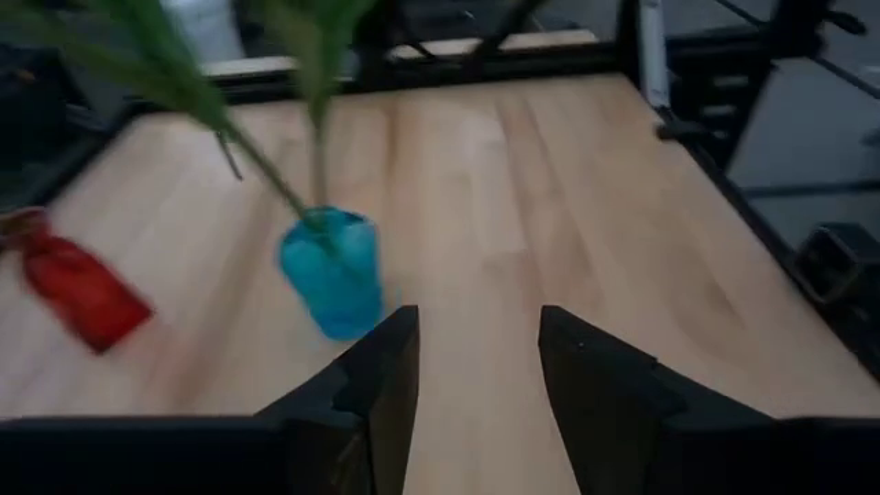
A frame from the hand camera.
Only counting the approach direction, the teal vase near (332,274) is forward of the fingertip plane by 17.9 centimetres.
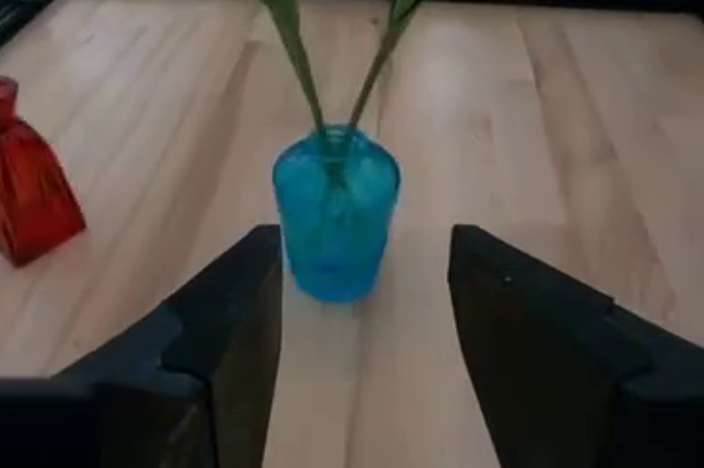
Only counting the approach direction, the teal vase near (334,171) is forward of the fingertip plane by 21.1 centimetres.
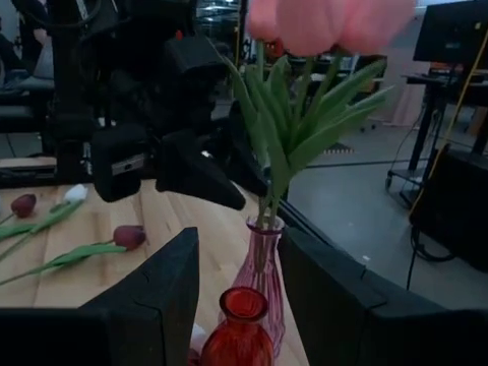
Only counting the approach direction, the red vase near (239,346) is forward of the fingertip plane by 9.0 centimetres.
